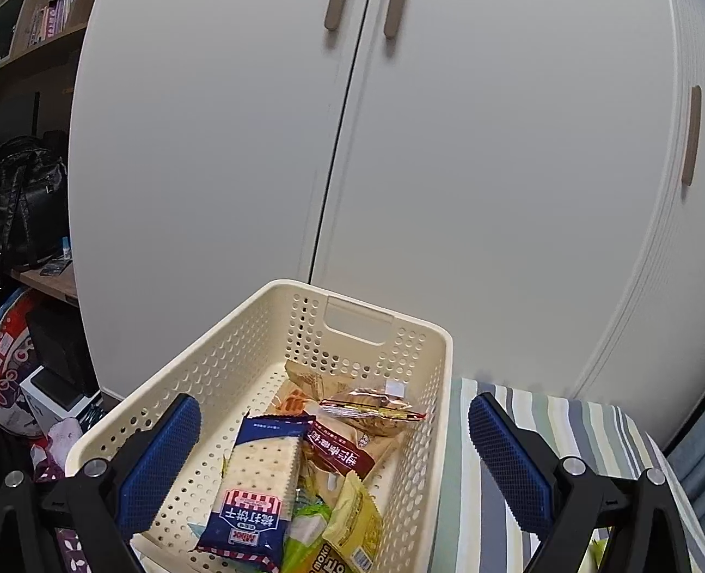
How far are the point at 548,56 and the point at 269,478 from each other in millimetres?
471

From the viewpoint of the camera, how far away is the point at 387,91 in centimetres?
30.8

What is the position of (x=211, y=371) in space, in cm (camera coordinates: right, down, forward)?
(-11.1, 6.7, 24.3)

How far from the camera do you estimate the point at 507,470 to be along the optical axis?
7.7 cm

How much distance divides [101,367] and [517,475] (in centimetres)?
73.8

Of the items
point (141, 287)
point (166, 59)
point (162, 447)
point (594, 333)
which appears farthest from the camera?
point (141, 287)

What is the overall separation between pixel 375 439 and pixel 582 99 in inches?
16.48

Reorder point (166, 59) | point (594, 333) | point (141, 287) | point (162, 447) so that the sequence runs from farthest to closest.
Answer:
point (141, 287)
point (594, 333)
point (166, 59)
point (162, 447)

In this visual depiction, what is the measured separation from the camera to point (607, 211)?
31.7 centimetres

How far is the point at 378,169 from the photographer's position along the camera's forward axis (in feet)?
1.126

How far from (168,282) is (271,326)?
20.1 cm

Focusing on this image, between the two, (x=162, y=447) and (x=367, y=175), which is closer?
(x=162, y=447)

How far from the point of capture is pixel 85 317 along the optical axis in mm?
488

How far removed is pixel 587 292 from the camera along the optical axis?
14.19 inches

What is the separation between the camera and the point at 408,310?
15.88 inches

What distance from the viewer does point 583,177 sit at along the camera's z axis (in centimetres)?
30.9

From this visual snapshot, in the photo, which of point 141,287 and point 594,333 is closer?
point 594,333

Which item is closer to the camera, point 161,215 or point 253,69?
point 253,69

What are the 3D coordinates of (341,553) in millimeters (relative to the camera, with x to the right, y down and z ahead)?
(-4, 152, 148)

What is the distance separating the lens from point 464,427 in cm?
34.7

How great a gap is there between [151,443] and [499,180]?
0.371 meters

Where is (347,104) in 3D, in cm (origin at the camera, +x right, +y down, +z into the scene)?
(-0.3, -19.3, 31.8)

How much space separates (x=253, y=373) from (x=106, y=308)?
1.173ft
